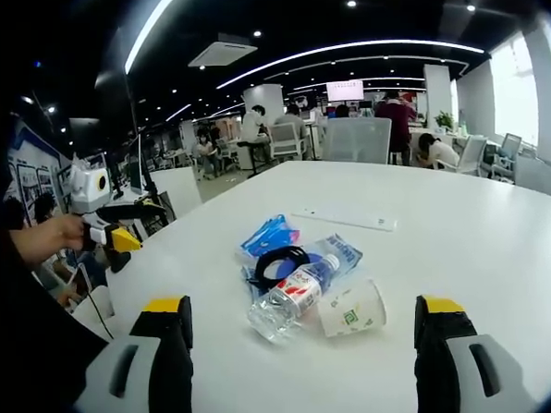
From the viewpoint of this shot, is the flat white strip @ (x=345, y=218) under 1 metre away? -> yes
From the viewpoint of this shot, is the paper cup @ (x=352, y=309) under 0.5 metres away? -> yes
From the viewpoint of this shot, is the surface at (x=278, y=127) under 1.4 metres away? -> no
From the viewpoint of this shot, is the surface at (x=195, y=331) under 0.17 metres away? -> no
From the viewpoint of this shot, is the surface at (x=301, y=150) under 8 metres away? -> yes
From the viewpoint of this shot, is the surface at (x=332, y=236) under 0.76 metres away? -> yes
